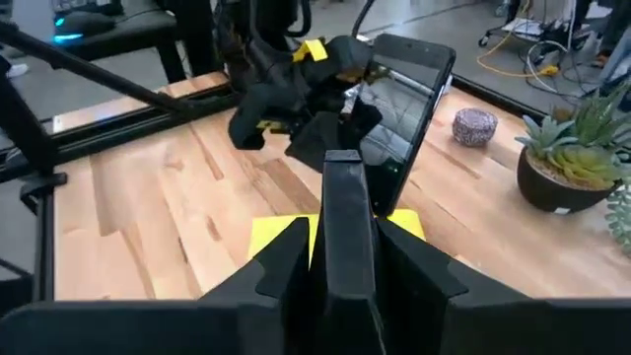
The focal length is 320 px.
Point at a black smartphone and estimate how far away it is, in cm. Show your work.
Position in the image: (395, 99)
Opposite edges: (352, 106), (423, 135)
Size in the image = √((423 - 352)² + (135 - 106)²) = 77 px
Real size ≈ 6.9 cm
Distance = focal length × real size / size in the image = 320 × 6.9 / 77 = 28.7 cm
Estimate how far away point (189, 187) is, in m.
0.47
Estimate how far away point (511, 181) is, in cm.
45.0
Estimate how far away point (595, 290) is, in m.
0.33
